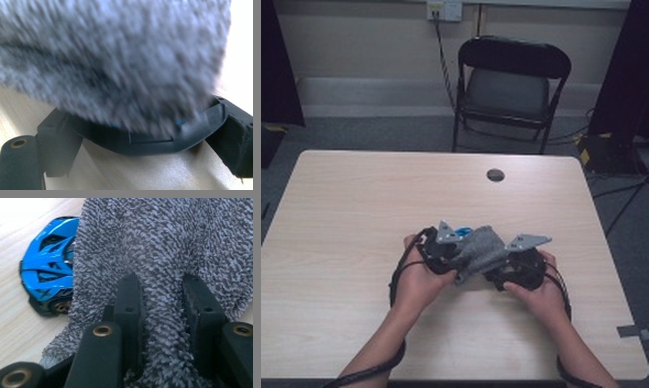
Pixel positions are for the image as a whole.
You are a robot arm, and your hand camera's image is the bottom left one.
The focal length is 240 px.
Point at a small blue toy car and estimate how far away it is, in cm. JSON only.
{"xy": [48, 264], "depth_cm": 15.5}
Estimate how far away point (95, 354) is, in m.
0.061
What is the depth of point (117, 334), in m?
0.068
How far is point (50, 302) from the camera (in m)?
0.145
